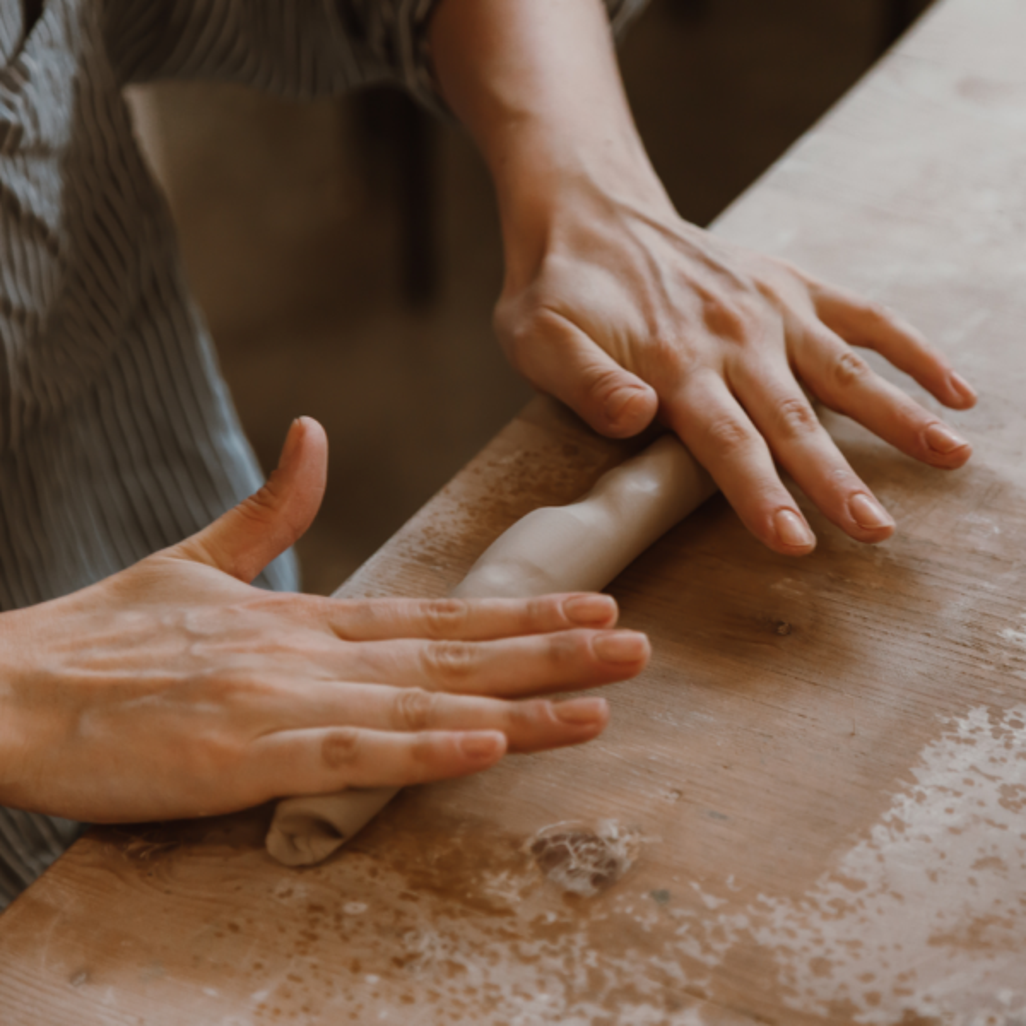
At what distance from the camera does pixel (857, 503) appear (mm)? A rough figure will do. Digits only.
496

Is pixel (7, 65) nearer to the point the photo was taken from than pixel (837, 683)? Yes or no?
No

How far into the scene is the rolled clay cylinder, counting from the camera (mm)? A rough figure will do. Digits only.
480

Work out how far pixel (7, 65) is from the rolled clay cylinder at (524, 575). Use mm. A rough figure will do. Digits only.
248

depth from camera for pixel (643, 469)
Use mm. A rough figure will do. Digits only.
511

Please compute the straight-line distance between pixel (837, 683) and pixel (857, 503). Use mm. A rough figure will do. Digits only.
58

